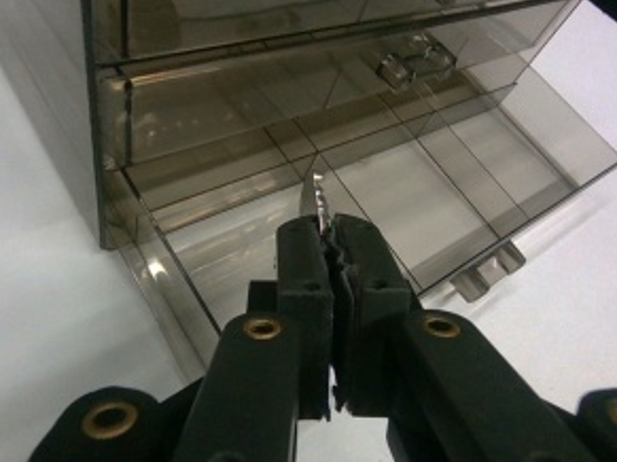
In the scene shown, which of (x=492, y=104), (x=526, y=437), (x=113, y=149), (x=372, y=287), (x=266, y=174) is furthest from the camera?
(x=492, y=104)

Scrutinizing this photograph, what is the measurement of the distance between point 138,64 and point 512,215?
184mm

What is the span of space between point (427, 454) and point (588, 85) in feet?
1.104

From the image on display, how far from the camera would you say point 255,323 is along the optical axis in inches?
2.84

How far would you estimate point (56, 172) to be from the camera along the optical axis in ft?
0.523

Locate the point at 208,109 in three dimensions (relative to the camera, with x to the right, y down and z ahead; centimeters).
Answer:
(-2.7, -3.3, 12.5)

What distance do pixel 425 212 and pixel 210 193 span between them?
0.309 feet

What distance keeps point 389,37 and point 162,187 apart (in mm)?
93

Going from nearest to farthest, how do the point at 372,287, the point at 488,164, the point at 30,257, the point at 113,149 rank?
the point at 372,287
the point at 113,149
the point at 30,257
the point at 488,164

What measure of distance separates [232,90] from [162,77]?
0.076 ft

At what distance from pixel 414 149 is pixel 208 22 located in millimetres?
144

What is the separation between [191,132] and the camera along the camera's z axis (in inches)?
5.04

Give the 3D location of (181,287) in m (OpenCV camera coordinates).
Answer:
(-0.036, 0.016, 0.126)

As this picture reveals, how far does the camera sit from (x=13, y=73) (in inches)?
6.24

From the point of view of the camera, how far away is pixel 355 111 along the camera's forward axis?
198mm

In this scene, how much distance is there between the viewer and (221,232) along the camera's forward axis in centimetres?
16.7

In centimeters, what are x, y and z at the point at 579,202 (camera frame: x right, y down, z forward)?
(14.1, -1.5, 24.8)

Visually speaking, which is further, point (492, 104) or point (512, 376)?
point (492, 104)

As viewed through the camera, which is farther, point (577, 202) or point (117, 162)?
point (577, 202)

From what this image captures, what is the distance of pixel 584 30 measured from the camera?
0.376m

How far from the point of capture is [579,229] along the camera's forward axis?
0.236 meters

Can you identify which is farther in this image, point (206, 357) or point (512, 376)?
point (206, 357)

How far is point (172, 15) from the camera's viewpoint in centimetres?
9.6
